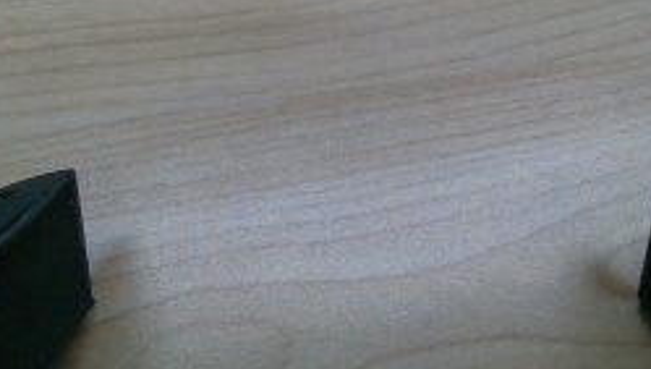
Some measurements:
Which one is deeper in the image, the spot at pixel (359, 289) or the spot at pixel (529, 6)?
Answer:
the spot at pixel (529, 6)
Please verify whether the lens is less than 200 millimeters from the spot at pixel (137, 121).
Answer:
yes
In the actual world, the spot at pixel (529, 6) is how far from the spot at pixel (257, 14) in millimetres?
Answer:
about 59 millimeters
